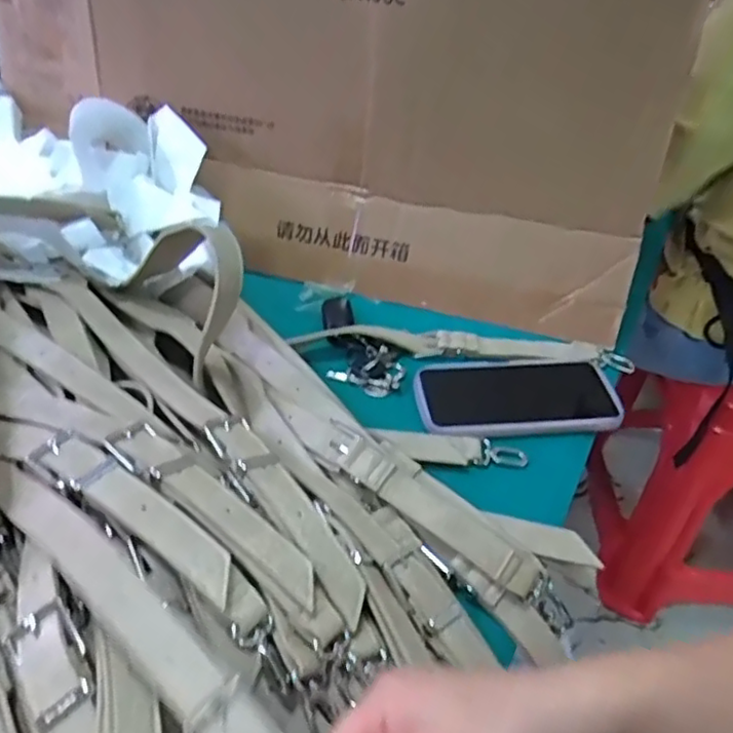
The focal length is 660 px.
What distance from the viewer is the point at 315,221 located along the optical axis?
709 mm

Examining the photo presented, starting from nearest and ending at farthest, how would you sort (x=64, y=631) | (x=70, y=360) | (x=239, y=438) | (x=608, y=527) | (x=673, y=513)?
(x=64, y=631)
(x=239, y=438)
(x=70, y=360)
(x=673, y=513)
(x=608, y=527)

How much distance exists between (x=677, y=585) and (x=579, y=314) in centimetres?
76.6

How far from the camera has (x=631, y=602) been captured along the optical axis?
119.9 centimetres

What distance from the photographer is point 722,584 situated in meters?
1.16

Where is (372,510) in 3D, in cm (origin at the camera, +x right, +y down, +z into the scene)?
(0.4, 9.9, 45.3)

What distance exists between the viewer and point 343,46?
662 millimetres

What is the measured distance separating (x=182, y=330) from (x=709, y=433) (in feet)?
2.72

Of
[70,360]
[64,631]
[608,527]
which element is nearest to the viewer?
[64,631]

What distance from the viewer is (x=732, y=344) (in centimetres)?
90.6

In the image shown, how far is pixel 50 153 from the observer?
2.442ft

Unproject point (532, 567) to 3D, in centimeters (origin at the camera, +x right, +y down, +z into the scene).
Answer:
(10.8, 13.1, 43.0)

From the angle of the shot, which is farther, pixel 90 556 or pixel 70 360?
pixel 70 360

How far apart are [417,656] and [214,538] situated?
13.0 cm

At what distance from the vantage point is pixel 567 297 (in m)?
0.65

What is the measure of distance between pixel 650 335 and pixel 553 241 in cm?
42.6

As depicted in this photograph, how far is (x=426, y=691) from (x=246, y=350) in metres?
0.33

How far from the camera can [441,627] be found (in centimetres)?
38.5

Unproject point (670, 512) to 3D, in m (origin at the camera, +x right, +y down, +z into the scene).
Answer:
(0.510, 0.245, 1.104)

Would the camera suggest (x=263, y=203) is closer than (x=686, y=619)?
Yes

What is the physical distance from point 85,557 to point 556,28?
2.823 ft

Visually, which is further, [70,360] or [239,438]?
[70,360]

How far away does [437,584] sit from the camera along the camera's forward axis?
0.41m
